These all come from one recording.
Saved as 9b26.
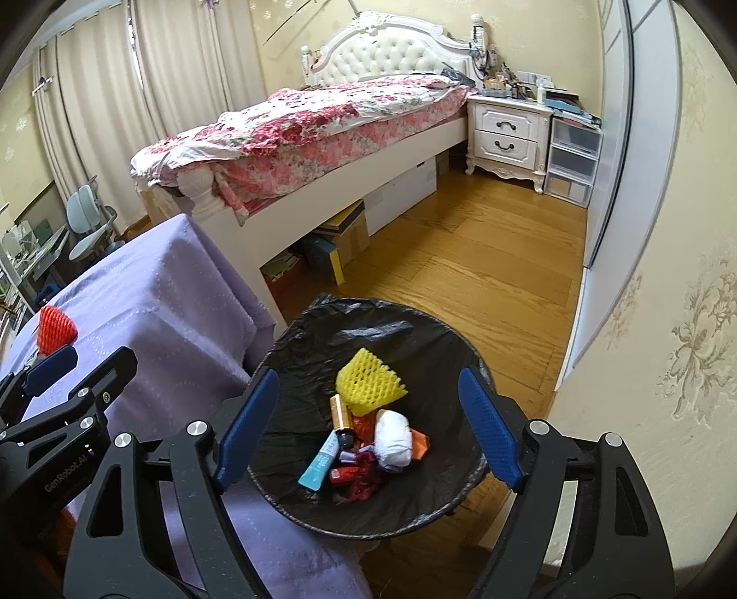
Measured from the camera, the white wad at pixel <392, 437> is 267 millimeters away.
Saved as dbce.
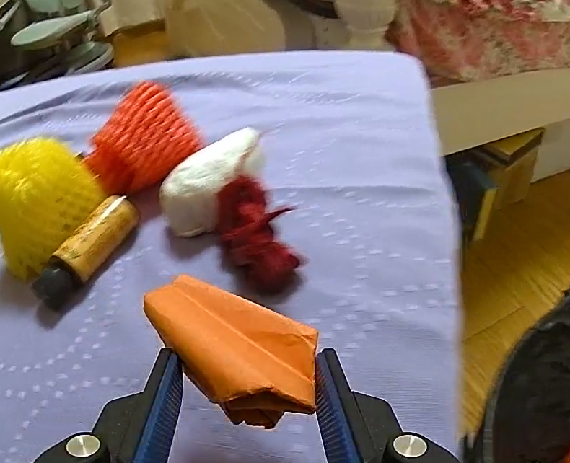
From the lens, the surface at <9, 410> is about 162 millimeters away.
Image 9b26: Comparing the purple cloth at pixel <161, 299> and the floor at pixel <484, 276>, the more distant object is the floor.
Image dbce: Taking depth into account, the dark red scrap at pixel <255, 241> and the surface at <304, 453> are 97 millimeters apart.
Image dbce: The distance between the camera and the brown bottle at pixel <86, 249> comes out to 212 millimeters.
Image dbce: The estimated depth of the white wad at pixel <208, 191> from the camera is 223 millimeters.
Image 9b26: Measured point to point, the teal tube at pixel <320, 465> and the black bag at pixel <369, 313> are 195 millimeters apart.
